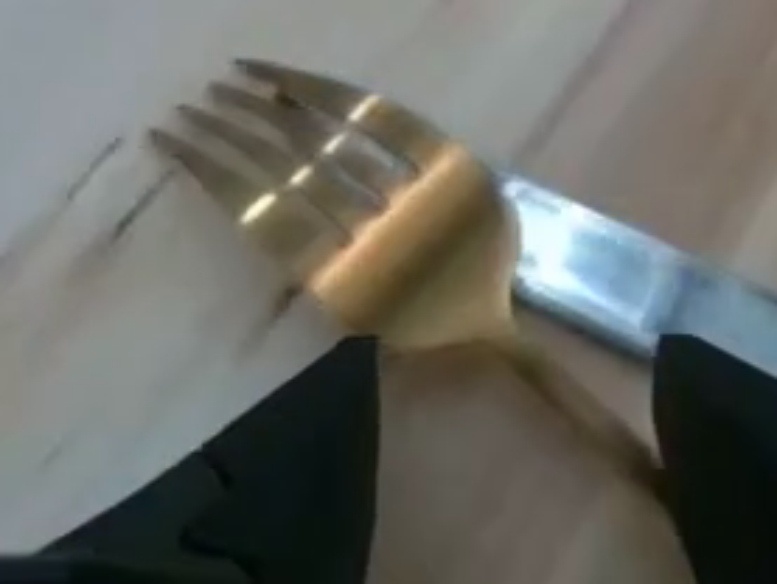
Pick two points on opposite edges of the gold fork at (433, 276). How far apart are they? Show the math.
Real size ~ 2.5 cm
Edges: (381, 335), (503, 199)
Apparent size = sqrt((503 - 381)**2 + (335 - 199)**2) = 183 px
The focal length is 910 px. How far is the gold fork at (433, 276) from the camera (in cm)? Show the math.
Distance from the camera = focal length * real size / apparent size = 910 * 2.5 / 183 = 12.4 cm
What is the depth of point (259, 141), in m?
0.126
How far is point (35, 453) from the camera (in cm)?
11.6
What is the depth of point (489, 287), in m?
0.120
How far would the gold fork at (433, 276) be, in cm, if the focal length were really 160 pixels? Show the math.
Distance from the camera = focal length * real size / apparent size = 160 * 2.5 / 183 = 2.2 cm
